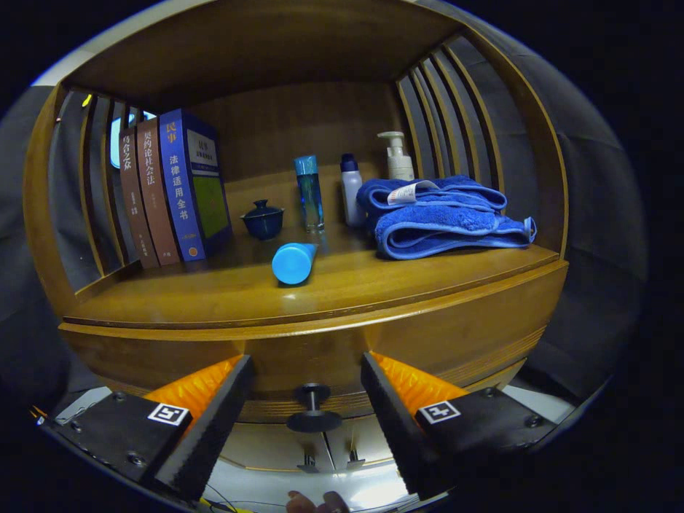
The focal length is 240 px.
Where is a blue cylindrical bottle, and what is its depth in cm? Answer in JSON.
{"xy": [295, 261], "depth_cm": 18.1}
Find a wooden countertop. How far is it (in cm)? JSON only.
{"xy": [214, 294], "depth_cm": 19.0}
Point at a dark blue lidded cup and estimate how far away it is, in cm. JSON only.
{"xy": [263, 219], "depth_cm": 35.2}
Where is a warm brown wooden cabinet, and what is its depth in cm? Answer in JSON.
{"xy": [301, 345], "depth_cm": 12.9}
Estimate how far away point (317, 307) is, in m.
0.148
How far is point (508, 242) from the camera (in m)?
0.177
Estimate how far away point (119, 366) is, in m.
0.138
